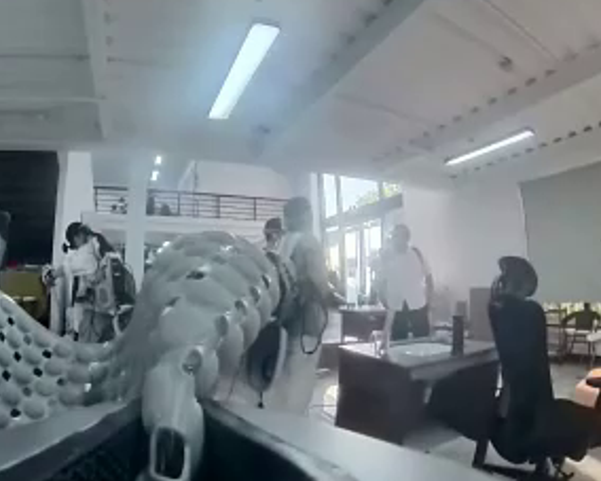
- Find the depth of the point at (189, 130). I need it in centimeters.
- 350.0 cm
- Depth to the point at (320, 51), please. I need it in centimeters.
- 244.0 cm
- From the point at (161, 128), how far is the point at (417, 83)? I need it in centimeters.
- 271.5 cm
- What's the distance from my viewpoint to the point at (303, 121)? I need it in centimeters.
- 317.3 cm
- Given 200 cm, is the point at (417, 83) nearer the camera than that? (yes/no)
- no
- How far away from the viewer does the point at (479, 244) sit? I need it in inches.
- 210.6 in
